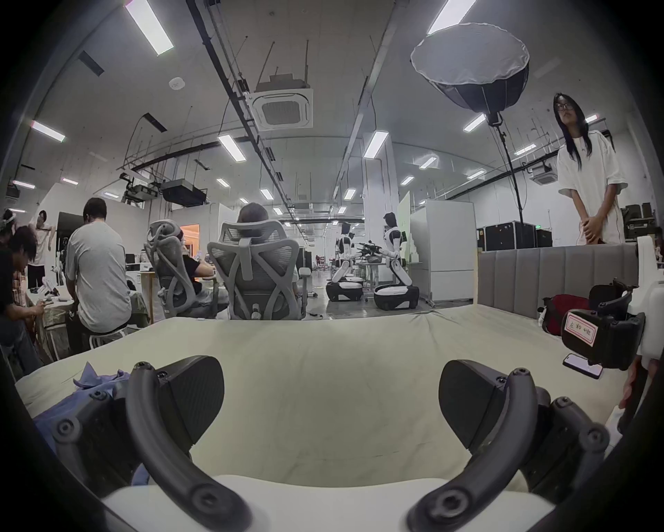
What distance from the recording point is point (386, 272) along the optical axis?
3919mm

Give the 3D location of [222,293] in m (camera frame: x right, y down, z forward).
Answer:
(-0.952, 0.234, 1.515)

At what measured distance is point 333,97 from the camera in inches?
149.19

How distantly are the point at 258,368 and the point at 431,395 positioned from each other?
47.1 centimetres

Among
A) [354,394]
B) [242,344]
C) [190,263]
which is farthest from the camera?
[190,263]

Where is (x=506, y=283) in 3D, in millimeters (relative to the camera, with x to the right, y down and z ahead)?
(968, 96, 815)

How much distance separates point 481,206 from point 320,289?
6.701 meters

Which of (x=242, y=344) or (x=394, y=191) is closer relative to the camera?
(x=242, y=344)

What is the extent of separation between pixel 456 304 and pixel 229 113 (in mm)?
6054

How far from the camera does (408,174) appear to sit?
6507 mm

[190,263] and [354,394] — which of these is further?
[190,263]

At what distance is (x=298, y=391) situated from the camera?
0.405 meters

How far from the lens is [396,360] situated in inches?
21.48

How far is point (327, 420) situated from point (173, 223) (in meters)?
1.551

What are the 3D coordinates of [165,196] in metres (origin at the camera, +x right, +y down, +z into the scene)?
(-5.605, -2.351, 4.767)

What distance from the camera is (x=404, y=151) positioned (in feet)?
20.141

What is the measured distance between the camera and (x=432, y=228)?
9.566 ft

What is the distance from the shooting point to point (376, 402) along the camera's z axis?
356 mm

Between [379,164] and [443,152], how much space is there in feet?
9.824

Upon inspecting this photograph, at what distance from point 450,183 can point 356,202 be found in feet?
13.196

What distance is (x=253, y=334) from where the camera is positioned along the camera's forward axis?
2.558 ft

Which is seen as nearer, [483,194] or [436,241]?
[436,241]

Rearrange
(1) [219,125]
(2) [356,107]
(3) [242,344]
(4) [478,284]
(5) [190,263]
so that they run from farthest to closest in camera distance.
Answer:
(2) [356,107] → (1) [219,125] → (5) [190,263] → (4) [478,284] → (3) [242,344]
